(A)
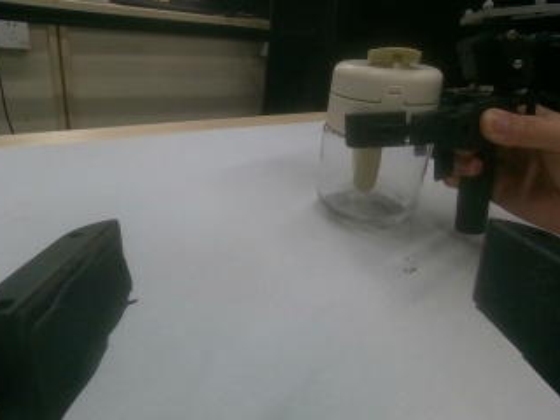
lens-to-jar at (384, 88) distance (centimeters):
26
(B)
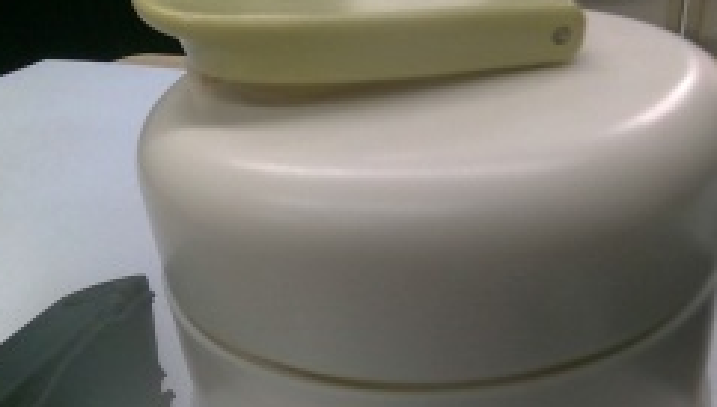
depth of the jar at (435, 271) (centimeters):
6
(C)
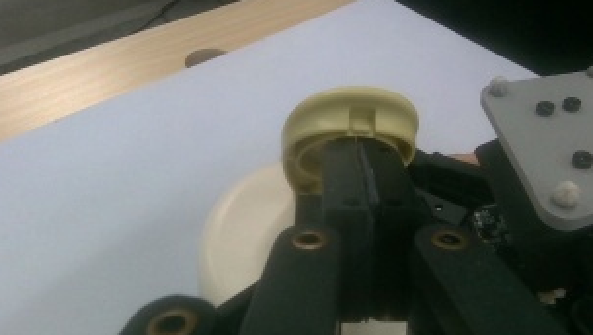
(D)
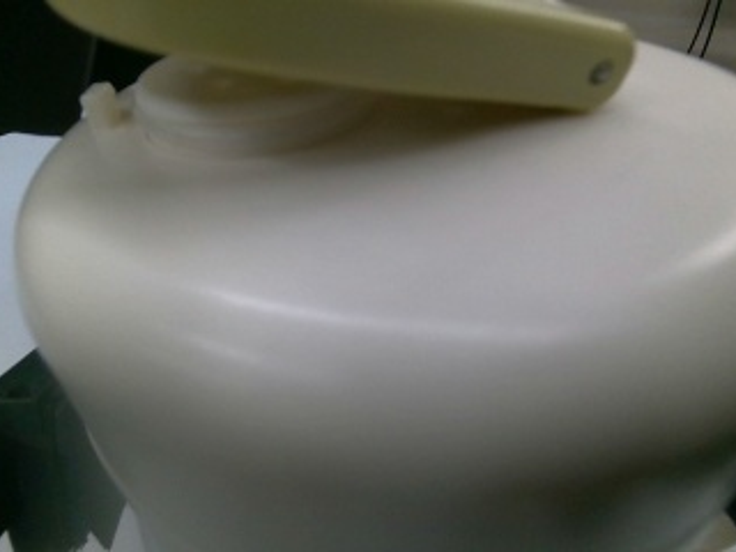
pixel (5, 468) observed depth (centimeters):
7
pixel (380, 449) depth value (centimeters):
5
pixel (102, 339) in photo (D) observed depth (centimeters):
6
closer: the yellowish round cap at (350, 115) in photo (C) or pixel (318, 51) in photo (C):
yellowish round cap at (350, 115) in photo (C)
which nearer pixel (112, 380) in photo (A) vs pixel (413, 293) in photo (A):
pixel (112, 380) in photo (A)
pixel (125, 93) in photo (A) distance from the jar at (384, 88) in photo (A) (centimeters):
141
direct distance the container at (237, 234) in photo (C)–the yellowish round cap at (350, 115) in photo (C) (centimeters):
5
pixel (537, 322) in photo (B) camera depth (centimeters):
6
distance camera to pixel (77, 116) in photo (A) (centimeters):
137
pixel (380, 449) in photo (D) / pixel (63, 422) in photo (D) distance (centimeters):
5
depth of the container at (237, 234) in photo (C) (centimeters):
13
